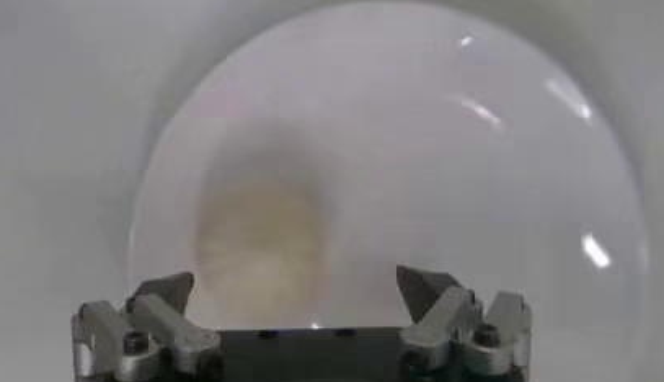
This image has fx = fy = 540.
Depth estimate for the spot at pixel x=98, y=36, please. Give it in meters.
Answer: 0.324 meters
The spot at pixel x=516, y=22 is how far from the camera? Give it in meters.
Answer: 0.359 meters
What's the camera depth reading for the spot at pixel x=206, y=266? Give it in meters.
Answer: 0.305 meters
